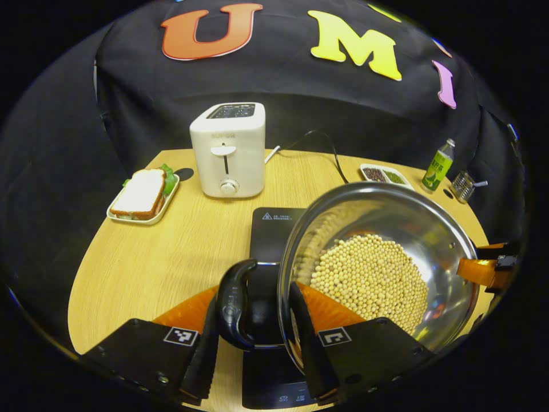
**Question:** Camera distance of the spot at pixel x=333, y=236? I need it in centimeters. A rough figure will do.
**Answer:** From the lens, the spot at pixel x=333, y=236 is about 21 cm away.

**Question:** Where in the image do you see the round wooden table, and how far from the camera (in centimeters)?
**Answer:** x=156, y=257, 22 cm

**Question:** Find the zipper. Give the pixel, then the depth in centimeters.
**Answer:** I can't find the zipper in this picture.

